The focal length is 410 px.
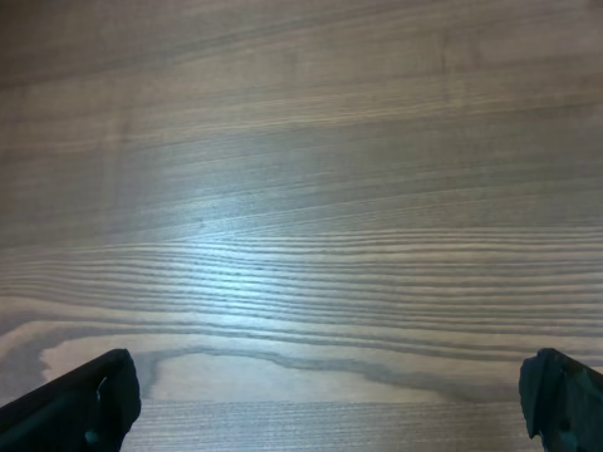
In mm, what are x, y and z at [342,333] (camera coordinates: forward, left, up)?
(363, -37, -96)

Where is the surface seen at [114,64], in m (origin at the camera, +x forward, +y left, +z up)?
(0.537, 0.235, 0.205)

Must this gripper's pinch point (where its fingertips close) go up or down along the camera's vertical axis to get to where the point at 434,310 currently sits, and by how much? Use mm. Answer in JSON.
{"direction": "down", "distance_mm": 40}

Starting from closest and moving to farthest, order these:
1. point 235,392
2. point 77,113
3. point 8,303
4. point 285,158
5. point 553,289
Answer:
point 553,289 < point 235,392 < point 285,158 < point 8,303 < point 77,113

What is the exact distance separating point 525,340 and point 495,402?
0.056 metres

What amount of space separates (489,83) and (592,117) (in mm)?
102

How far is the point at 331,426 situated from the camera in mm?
342

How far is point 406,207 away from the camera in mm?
382

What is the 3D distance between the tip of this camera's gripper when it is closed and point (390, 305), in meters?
0.276

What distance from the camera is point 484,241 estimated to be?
13.93 inches

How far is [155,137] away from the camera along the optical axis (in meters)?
0.484

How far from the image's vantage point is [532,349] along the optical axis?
319 millimetres

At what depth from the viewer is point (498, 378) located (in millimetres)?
319

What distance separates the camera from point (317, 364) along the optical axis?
1.182 ft

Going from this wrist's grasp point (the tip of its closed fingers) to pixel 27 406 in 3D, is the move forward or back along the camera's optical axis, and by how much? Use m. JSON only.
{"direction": "back", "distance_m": 0.024}

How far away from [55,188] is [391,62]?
41.0 centimetres

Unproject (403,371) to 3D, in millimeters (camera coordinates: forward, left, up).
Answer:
(340, -87, -124)

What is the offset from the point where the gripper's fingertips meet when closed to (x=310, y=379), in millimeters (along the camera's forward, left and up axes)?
(263, -1, -101)

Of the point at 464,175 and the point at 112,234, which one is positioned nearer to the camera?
the point at 464,175

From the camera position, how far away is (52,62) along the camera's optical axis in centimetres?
56.7

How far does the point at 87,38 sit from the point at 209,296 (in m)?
0.407

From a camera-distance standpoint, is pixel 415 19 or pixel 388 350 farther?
pixel 415 19

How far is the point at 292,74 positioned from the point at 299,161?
4.34 inches

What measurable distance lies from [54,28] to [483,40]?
563mm

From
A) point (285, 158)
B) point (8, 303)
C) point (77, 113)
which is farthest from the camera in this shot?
point (77, 113)

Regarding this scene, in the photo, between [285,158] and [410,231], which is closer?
[410,231]

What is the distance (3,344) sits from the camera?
0.450 metres
